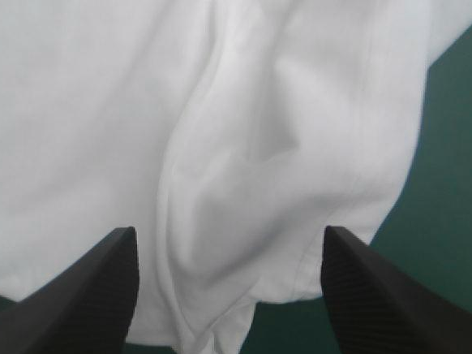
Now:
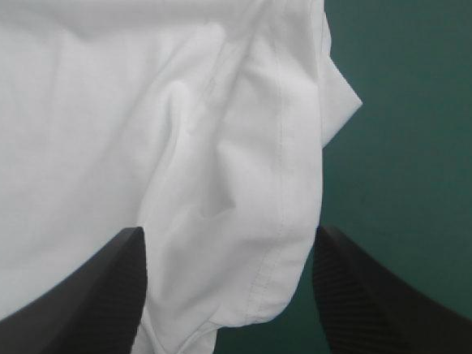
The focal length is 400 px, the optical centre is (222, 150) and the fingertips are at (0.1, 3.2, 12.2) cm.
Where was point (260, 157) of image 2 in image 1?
[335, 81]
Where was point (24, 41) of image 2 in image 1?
out of view
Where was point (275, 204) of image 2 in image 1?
[352, 147]
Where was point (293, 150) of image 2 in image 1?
[383, 70]
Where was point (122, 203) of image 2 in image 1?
[145, 139]
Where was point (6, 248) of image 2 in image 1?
[7, 190]
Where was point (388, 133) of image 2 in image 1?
out of view
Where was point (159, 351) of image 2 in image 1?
[183, 329]
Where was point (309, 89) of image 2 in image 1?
out of view
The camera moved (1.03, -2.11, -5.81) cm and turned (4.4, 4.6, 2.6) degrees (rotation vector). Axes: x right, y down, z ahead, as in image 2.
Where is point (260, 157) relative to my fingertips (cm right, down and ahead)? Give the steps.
In image 1: (335, 81)
Lens distortion: small
Corrected for the turn = (335, 81) rotated by (-4.4, -4.6, -2.6) degrees = (298, 109)
Shift in y = 109 - 157 = -48 px
Pixels from centre = 109 - 150 = -41 px
Depth = (focal length · move down - pixels from centre · move ahead) / shift = (400 · (-2.11) - (-41) · (-5.81)) / (-48) = (-844 - 238.21) / (-48) = -1082.21 / (-48) = 22.5 cm
Right of the camera = (x - centre x) · depth / focal length = (260 - 222) · 22.5 / 400 = 2.1 cm
Down from the camera = (y - centre y) · depth / focal length = (157 - 150) · 22.5 / 400 = 0.4 cm
Offset = (right, down, depth) - fingertips = (2.1, 0.4, 22.5) - (0.1, 3.2, 12.2) = (2.0, -2.8, 10.3) cm
Would closing now pinch that exact spot? no
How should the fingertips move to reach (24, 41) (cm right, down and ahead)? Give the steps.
In image 1: out of view, so can't triangulate
Estimated depth ≈ 24.1 cm
Right of the camera = (x - centre x) · depth / focal length = (24 - 222) · 24.1 / 400 = -11.9 cm
Down from the camera = (y - centre y) · depth / focal length = (41 - 150) · 24.1 / 400 = -6.6 cm
Offset = (right, down, depth) - fingertips = (-11.9, -6.6, 24.1) - (0.1, 3.2, 12.2) = (-12.0, -9.8, 11.9) cm
Would closing now pinch that exact spot? no
